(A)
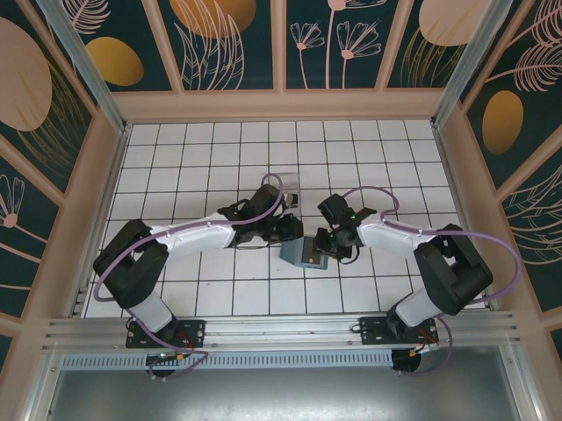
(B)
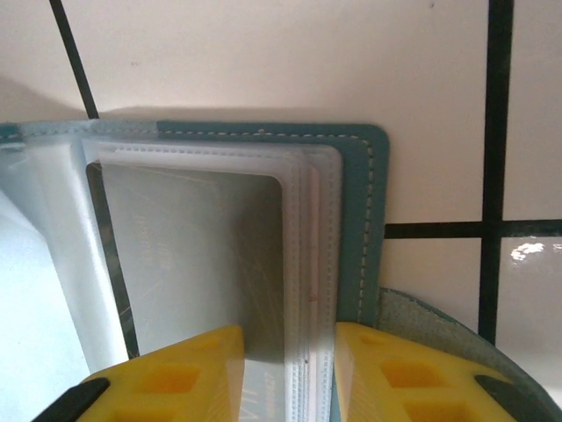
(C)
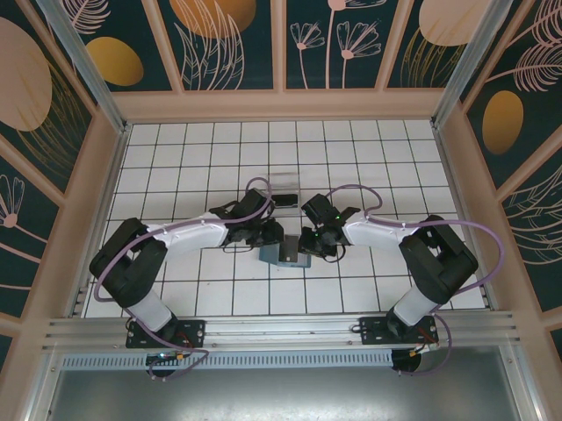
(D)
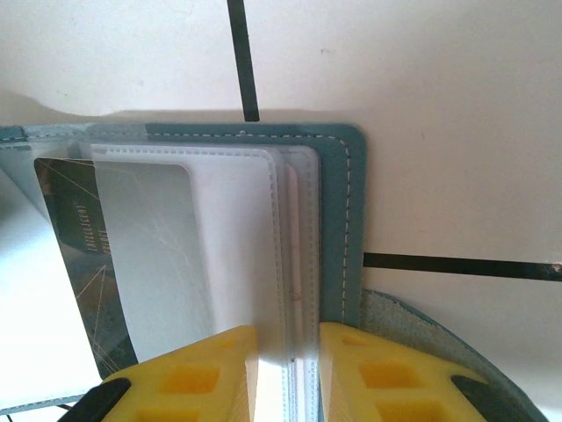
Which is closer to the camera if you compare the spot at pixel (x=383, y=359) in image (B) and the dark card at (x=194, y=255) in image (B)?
Pretty sure it's the spot at pixel (x=383, y=359) in image (B).
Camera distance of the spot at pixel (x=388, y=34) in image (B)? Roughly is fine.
Maybe 67 millimeters.
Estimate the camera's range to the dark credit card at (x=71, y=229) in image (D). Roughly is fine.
Approximately 104 millimeters.
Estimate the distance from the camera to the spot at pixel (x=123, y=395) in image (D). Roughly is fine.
Its depth is about 59 millimeters.
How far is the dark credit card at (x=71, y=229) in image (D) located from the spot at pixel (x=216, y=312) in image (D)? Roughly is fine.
I get 52 millimeters.
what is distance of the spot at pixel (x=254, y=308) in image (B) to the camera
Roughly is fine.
I'd estimate 92 millimeters.
